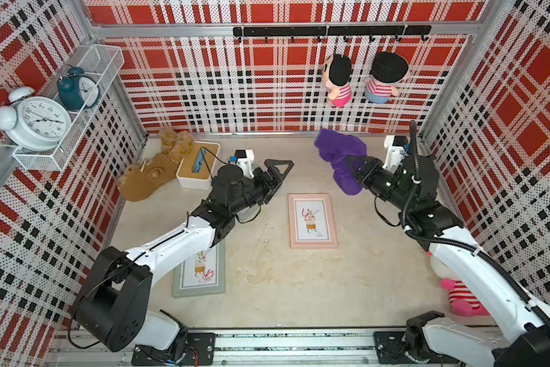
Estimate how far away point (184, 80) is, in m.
1.082
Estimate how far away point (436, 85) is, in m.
1.106
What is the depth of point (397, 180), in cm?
61.7
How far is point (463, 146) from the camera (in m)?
1.041
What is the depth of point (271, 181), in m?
0.718
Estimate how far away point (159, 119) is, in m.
1.223
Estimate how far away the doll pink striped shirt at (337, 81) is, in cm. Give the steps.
Real size: about 17.5 cm
Edges: (336, 54), (338, 108)
Apparent size = sqrt((338 - 336)^2 + (108 - 54)^2) = 54 px
Focal length: about 300 px
Distance from the camera = focal length * real size / apparent size = 300 * 17.5 / 54 = 97.2 cm
